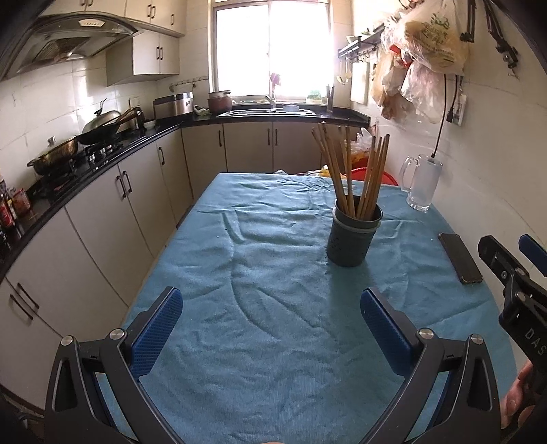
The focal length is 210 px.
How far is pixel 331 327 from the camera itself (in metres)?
0.26

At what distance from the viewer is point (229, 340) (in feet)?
0.79

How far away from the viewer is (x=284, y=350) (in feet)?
0.76

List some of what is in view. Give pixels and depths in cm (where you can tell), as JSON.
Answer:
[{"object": "black phone", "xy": [459, 258]}, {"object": "dark green utensil holder", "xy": [354, 233], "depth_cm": 30.1}, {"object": "glass mug", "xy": [422, 183]}, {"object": "blue towel-covered table", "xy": [273, 273], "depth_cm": 33.5}]

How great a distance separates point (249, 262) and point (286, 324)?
0.13 m

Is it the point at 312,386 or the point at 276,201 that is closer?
the point at 312,386

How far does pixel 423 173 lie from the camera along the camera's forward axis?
457 mm

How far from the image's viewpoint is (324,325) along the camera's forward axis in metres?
0.26

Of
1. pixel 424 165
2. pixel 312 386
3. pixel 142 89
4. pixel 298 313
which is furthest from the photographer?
pixel 142 89

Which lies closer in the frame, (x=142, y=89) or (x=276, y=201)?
(x=276, y=201)

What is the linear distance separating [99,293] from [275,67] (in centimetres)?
219.4

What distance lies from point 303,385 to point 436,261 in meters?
0.36

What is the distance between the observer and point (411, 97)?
0.54 meters

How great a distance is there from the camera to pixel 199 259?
13.99 inches

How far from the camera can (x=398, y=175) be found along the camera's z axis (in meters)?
0.94

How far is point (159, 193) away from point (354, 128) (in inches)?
56.42

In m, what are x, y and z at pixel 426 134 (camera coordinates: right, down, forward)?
(0.651, -0.395, 0.645)

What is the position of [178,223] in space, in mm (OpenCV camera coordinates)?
(-747, -34, 1560)
